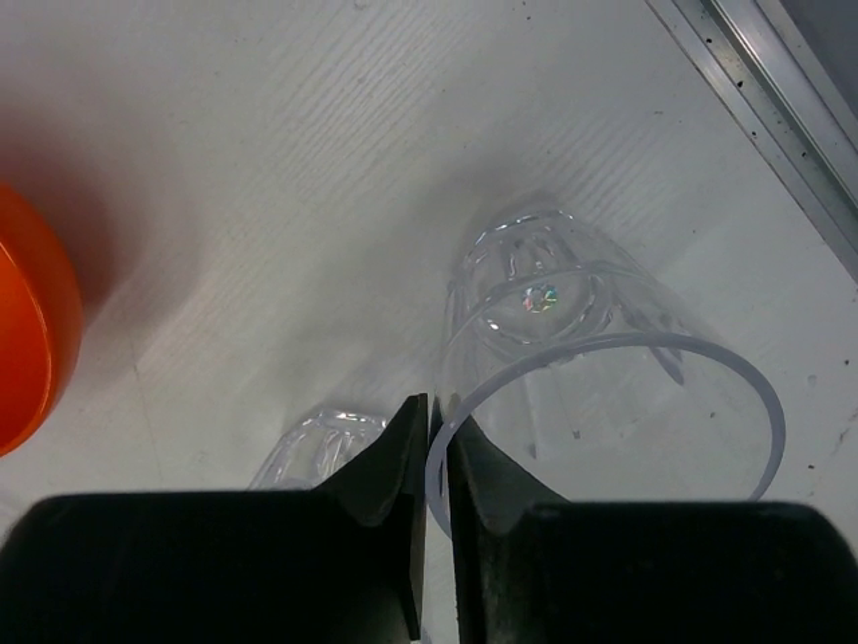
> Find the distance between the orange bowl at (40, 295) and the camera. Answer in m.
0.147
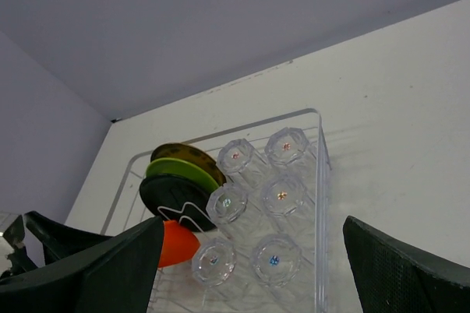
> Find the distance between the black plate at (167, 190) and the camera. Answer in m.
0.509
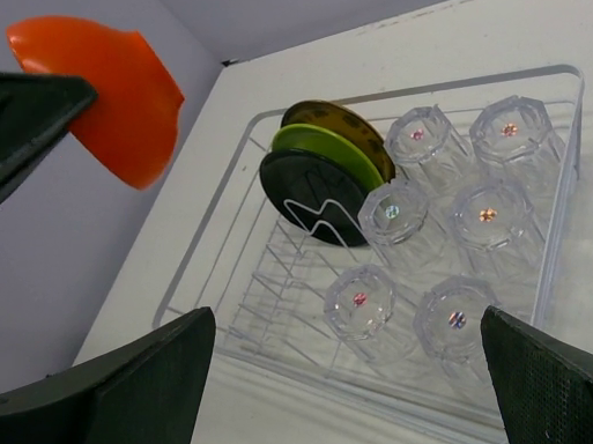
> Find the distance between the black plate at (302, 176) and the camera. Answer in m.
0.480
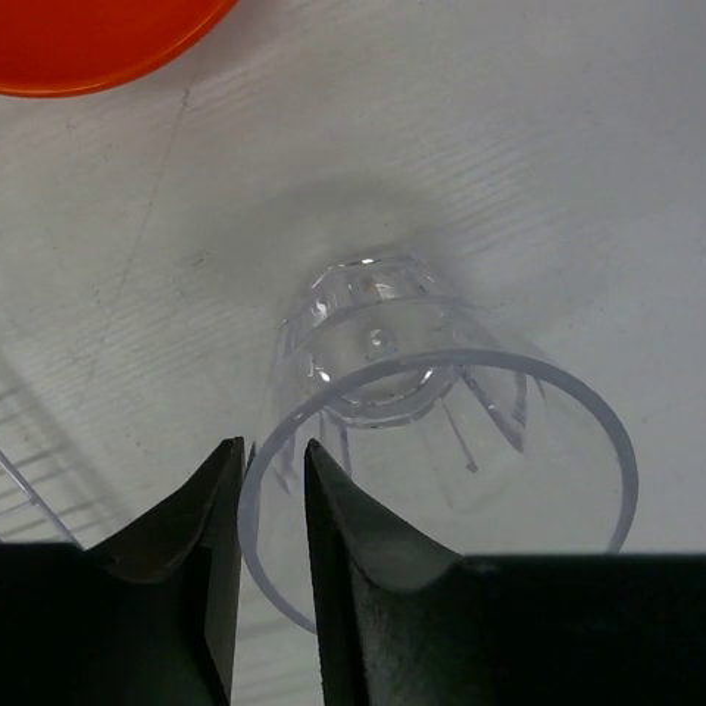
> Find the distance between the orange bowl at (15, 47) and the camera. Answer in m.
0.119
